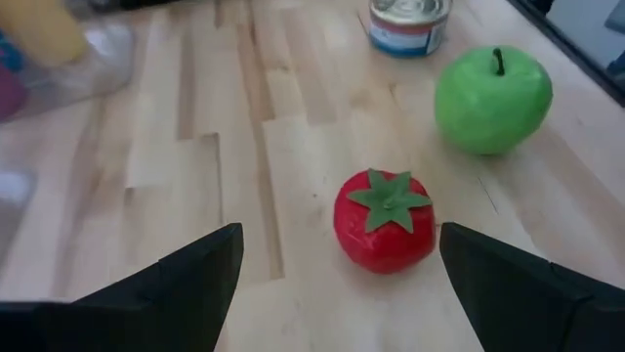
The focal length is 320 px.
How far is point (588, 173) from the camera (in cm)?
24.8
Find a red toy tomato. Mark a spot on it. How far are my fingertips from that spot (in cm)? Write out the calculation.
Where the fingertips would meet: at (344, 234), depth ≈ 11.0 cm
Red toy tomato: at (385, 228), depth ≈ 17.8 cm
Ahead = object depth - fingertip depth = 17.8 - 11.0 = 6.8 cm
Right of the fingertips ≈ 2.9 cm
Down from the fingertips ≈ 0.8 cm
Distance = sqrt(ahead^2 + right^2 + down^2) = sqrt(6.8^2 + 2.9^2 + 0.8^2) = 7.4 cm
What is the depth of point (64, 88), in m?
0.364
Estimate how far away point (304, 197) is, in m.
0.261
